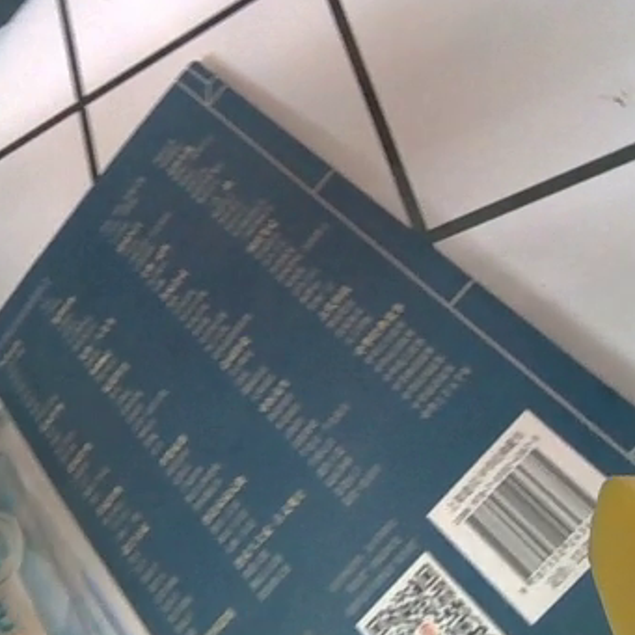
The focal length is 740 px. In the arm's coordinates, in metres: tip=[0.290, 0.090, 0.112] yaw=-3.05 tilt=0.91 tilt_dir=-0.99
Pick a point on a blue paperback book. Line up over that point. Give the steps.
Blue paperback book: pixel (330, 466)
Where the gripper would land: (446, 501)
Offset right in the image: about -0.027 m
Offset up in the image: about 0.009 m
Image right, in the arm's axes = (cos(yaw), sin(yaw)) = (cos(-3.05), sin(-3.05)) = (-0.996, -0.091)
Image up, in the arm's axes = (-sin(yaw), cos(yaw)) = (0.091, -0.996)
Move = offset right * image right + offset up * image up = -0.027 * (-0.996, -0.091) + 0.009 * (0.091, -0.996) = (0.028, -0.007) m
Goal = tip + move = (0.290, 0.090) + (0.028, -0.007) = (0.318, 0.083) m
Length of the move = sqrt(0.028^2 + (-0.007)^2) = 0.029 m
Lined up before moving (within 0.02 m)? 0.029 >= 0.02, so no
